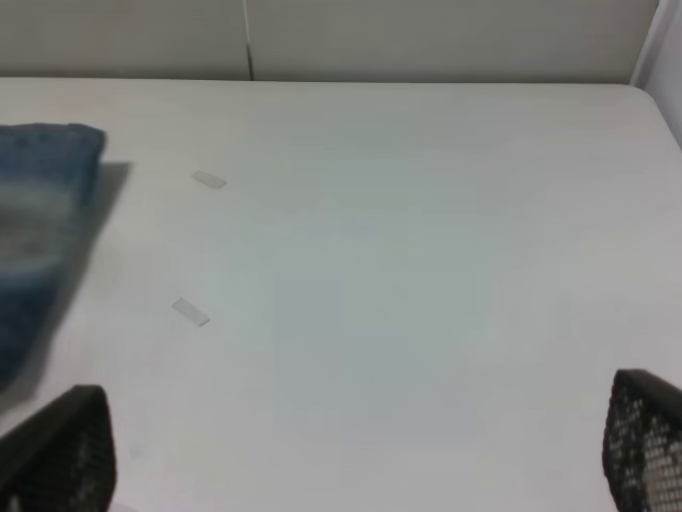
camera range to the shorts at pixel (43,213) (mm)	528
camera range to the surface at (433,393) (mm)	423
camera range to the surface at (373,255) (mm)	511
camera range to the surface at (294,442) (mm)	400
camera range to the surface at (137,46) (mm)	734
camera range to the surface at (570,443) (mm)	399
